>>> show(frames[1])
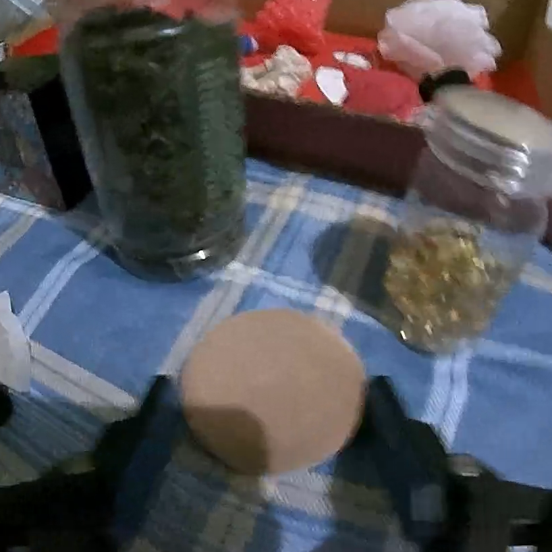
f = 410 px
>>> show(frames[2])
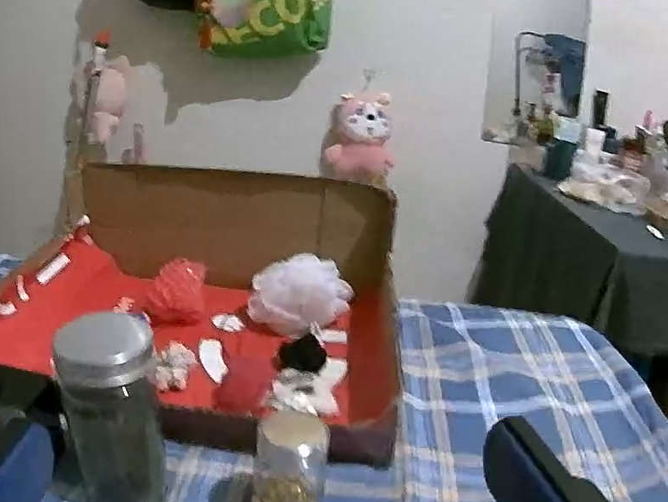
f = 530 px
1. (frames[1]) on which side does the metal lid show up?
Right.
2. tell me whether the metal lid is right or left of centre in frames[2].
Left.
